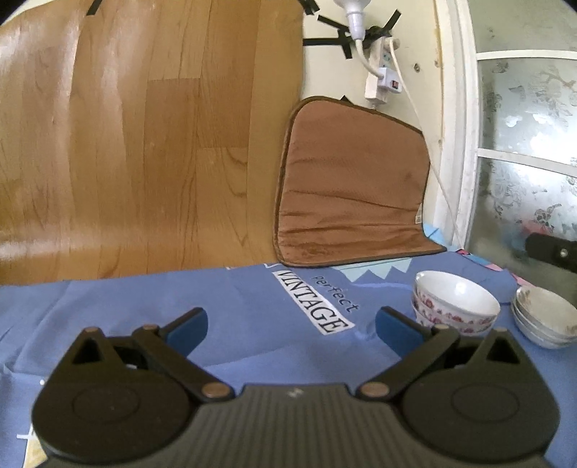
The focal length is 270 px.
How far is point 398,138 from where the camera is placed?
20.16 inches

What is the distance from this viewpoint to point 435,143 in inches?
23.34

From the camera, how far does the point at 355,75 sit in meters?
0.458

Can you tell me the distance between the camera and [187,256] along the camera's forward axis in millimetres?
420

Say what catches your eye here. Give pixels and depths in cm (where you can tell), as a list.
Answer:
- cable (379, 76)
- wood-pattern sheet (126, 144): 34.9 cm
- brown cushion (353, 194): 51.3 cm
- frosted window (527, 144)
- blue printed cloth (144, 306): 27.4 cm

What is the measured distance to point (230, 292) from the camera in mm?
326

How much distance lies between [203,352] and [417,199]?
0.575 metres

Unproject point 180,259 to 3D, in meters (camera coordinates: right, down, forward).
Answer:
(-0.188, 0.020, 0.413)

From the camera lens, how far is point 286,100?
16.59 inches

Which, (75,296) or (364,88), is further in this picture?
(364,88)

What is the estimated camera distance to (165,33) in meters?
0.298

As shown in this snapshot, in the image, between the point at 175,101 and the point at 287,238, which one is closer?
the point at 175,101

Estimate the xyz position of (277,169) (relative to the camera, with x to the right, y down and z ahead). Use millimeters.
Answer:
(-32, -139, 464)

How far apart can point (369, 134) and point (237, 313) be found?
0.415 m

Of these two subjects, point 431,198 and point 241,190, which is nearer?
point 241,190

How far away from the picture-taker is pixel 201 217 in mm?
440

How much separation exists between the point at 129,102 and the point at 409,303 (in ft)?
1.659

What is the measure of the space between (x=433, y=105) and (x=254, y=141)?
482mm
